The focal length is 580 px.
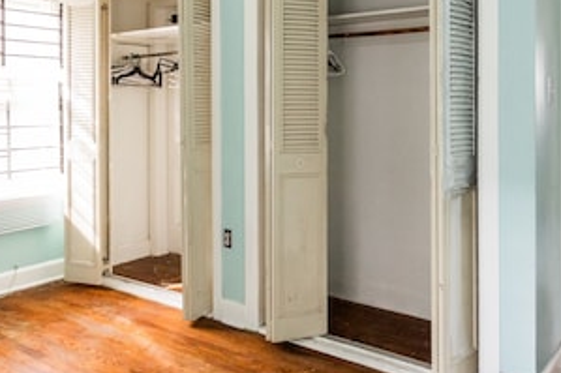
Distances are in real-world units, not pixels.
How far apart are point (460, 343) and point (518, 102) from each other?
114cm

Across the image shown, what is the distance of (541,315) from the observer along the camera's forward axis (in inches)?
103

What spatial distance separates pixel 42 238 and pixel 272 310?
2200 mm

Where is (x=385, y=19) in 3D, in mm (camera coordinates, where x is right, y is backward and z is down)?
(672, -3560, -1070)

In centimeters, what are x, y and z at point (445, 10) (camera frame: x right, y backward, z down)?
(71, -239, -76)

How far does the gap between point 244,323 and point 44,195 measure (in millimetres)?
1927

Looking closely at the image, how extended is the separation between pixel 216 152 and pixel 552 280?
2.02 m

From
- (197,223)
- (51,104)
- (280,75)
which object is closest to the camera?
(280,75)

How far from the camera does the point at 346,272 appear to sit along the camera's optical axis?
4048 millimetres

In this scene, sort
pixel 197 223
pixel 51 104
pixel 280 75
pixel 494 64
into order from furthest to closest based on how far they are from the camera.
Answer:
pixel 51 104, pixel 197 223, pixel 280 75, pixel 494 64

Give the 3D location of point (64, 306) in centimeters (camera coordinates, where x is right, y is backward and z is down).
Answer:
(-144, -407, 78)

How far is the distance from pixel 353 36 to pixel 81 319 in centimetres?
252

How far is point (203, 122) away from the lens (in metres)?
3.63

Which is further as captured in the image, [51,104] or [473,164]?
[51,104]

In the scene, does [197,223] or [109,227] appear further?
[109,227]

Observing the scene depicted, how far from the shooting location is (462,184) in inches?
103

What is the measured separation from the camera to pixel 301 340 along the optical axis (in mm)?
3392

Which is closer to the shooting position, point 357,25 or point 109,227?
point 357,25

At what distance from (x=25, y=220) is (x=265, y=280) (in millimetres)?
2002

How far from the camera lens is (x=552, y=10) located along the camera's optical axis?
261cm

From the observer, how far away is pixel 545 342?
8.81 feet

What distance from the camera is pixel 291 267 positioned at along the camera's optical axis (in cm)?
330

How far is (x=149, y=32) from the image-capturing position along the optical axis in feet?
14.0
